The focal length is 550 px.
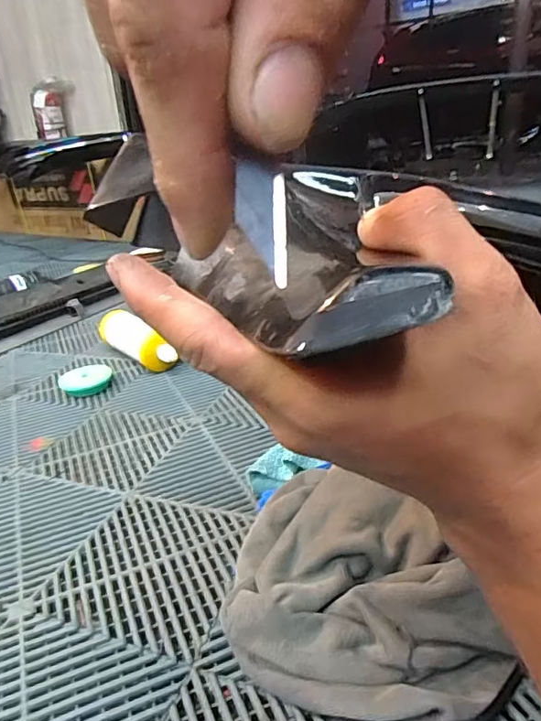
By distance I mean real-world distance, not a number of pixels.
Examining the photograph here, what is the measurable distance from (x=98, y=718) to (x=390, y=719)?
232 millimetres

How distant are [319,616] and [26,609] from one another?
0.992 feet

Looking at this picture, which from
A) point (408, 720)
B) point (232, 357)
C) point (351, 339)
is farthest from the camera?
point (408, 720)

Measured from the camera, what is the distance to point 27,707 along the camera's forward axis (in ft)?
1.47

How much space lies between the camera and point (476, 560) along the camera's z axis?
0.624 ft

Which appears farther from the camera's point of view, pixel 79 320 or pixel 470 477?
pixel 79 320

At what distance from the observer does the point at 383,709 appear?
1.357 ft

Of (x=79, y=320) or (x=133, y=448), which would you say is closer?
(x=133, y=448)

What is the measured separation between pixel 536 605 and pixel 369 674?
313mm

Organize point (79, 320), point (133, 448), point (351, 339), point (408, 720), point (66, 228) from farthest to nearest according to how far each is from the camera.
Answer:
point (66, 228) → point (79, 320) → point (133, 448) → point (408, 720) → point (351, 339)

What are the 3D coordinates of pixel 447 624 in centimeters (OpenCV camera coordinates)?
(14.5, 21.9, 45.7)

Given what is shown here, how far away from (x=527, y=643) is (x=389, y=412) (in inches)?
3.80

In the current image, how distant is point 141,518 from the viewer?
669mm

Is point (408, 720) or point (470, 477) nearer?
point (470, 477)

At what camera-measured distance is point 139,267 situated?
0.596 ft

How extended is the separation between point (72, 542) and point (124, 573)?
94mm

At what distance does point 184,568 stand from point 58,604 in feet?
0.43

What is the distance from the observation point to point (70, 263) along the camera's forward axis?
192.5 centimetres

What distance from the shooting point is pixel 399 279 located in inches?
5.24

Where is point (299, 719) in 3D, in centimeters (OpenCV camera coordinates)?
(2.2, 28.2, 42.6)

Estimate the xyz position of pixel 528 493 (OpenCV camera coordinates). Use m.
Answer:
(0.077, 0.040, 0.168)

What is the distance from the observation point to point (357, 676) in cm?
43.2

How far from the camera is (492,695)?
431 mm
